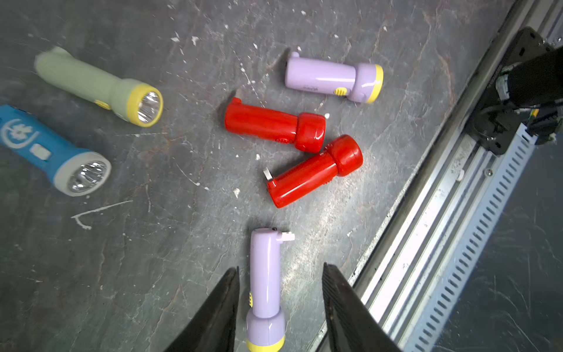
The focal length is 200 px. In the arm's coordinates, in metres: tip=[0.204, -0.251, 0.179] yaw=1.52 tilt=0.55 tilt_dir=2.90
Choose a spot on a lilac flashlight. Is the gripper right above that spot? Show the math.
Lilac flashlight: at (354, 82)
Spot straight below the gripper: (266, 219)
Offset right in the picture: about 0.109 m
Offset up in the picture: about 0.162 m
Picture right, in the arm's axes = (cos(yaw), sin(yaw)) = (cos(1.52), sin(1.52)) = (0.051, 0.999)
Picture up, in the arm's axes = (-sin(yaw), cos(yaw)) = (-0.999, 0.051)
Move = offset right * picture right + offset up * picture up = 0.109 * (0.051, 0.999) + 0.162 * (-0.999, 0.051) = (-0.156, 0.117) m
New position = tip + move = (0.204, -0.251) + (-0.156, 0.117) = (0.048, -0.134) m
Length of the move = sqrt((-0.156)^2 + 0.117^2) = 0.195 m
Lined up (within 0.02 m)? 0.195 >= 0.02, so no
